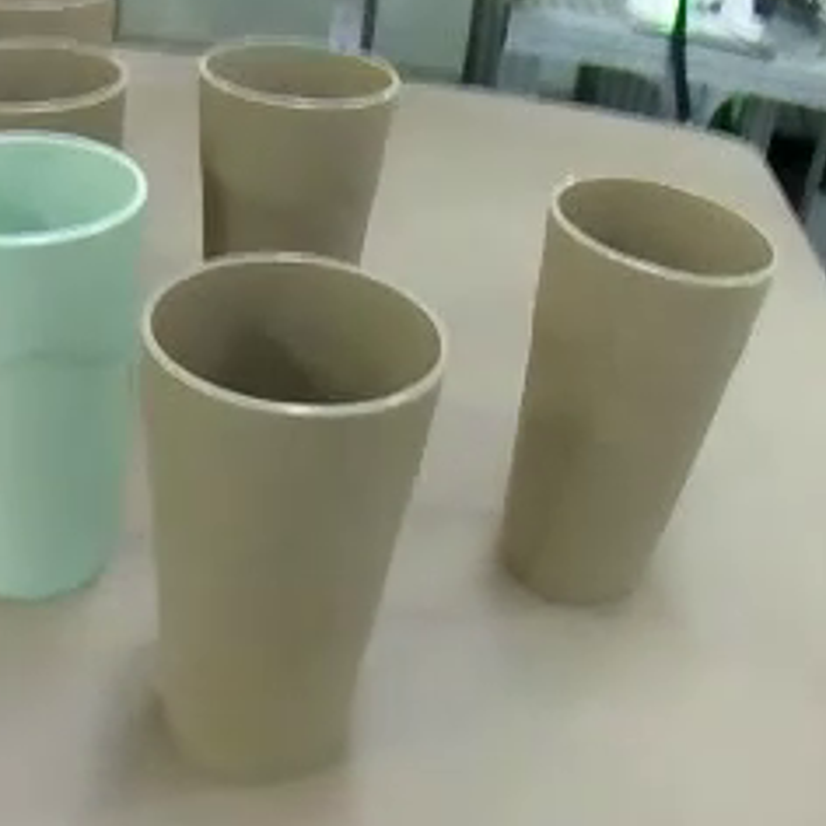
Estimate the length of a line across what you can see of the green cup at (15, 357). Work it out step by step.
Actual span ≈ 17.7 cm
Edges: (15, 134), (15, 596)
Apparent span = 596 - 134 = 462 px
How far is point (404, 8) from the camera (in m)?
3.510
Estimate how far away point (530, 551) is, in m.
0.513
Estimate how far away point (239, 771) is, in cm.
42.8
